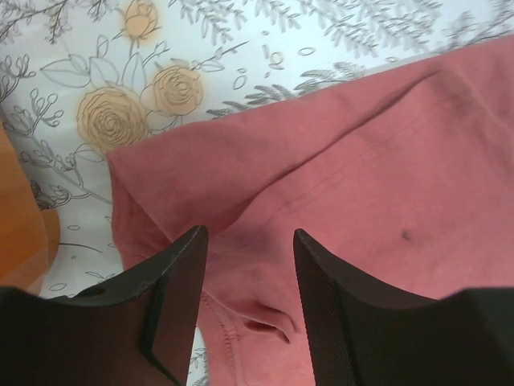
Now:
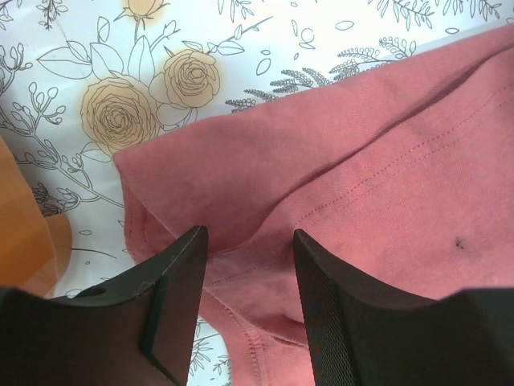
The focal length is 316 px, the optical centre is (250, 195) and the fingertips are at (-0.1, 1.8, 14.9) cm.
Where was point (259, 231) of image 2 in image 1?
[235, 223]
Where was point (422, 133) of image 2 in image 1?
[370, 139]
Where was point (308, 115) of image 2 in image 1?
[277, 122]
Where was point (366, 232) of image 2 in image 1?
[328, 225]
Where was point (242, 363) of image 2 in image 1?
[217, 354]
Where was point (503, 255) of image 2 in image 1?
[441, 245]
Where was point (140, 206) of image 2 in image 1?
[128, 200]
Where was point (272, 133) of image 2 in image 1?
[247, 137]
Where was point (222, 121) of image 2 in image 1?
[204, 125]
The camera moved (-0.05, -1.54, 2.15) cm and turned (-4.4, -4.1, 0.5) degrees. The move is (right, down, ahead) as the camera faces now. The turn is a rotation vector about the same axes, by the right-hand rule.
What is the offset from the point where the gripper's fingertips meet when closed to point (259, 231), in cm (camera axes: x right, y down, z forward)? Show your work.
In image 1: (235, 223)
Lens distortion: small
With the camera's turn undone = (235, 223) rotated by (4.4, 4.1, -0.5) degrees = (258, 199)
Shift in y = 199 - 231 = -32 px
Pixels from centre = 199 - 195 = 4 px
Depth = (focal length * move down - pixels from centre * move ahead) / shift = (316 * (-1.54) - 4 * 2.15) / (-32) = (-486.64 - 8.6) / (-32) = -495.24 / (-32) = 15.5 cm
Right of the camera = (x - centre x) * depth / focal length = (259 - 250) * 15.5 / 316 = 0.4 cm
Down from the camera = (y - centre y) * depth / focal length = (231 - 195) * 15.5 / 316 = 1.8 cm
From the fingertips = (right, down, depth) - fingertips = (0.4, 1.8, 15.5) - (-0.1, 1.8, 14.9) = (0.5, 0.0, 0.6) cm
Would closing now pinch that exact spot? yes
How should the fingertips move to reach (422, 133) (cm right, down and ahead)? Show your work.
In image 1: (370, 139)
Lens distortion: small
With the camera's turn undone = (370, 139) rotated by (4.4, 4.1, -0.5) degrees = (398, 110)
Shift in x = 398 - 422 = -24 px
Pixels from centre = 398 - 250 = 148 px
Depth = (focal length * move right - pixels from centre * move ahead) / shift = (316 * (-0.05) - 148 * 2.15) / (-24) = (-15.8 - 318.2) / (-24) = -334 / (-24) = 13.9 cm
Right of the camera: about 7.7 cm
Down from the camera: about -2.8 cm
From the fingertips = (right, down, depth) - fingertips = (7.7, -2.8, 13.9) - (-0.1, 1.8, 14.9) = (7.8, -4.6, -1.0) cm
Would closing now pinch that exact spot? no
